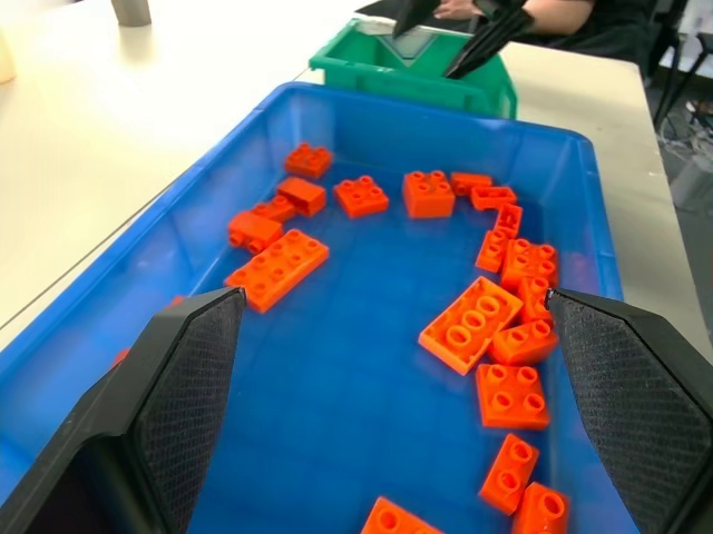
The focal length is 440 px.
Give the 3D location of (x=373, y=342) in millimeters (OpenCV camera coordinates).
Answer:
(9, 39, 232)

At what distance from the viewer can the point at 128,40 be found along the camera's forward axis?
56.0cm

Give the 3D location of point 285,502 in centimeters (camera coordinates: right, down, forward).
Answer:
(-2.9, 9.4, 17.5)

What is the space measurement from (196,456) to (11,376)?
0.13 meters

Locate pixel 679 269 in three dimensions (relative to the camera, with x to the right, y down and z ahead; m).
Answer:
(0.212, 0.000, 0.285)

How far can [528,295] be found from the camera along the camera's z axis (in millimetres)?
237

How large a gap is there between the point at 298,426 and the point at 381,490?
4.6 cm

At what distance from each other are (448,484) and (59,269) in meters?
0.25

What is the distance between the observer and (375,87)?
332 millimetres

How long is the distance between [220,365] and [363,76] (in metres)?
0.30

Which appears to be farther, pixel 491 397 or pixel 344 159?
pixel 344 159

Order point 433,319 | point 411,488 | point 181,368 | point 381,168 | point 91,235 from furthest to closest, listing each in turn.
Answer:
point 381,168 → point 91,235 → point 433,319 → point 411,488 → point 181,368

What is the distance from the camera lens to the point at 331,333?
235 millimetres

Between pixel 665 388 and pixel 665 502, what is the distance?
0.052 ft

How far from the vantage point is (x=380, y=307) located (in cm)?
24.9

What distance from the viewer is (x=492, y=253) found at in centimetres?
26.5

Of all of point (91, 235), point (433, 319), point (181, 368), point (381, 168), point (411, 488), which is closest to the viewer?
point (181, 368)

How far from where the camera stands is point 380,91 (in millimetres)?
333

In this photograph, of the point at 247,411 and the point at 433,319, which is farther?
the point at 433,319

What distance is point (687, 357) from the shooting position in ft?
0.22

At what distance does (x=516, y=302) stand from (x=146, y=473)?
212 mm

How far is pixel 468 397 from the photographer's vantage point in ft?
0.70

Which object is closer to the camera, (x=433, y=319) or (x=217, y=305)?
(x=217, y=305)
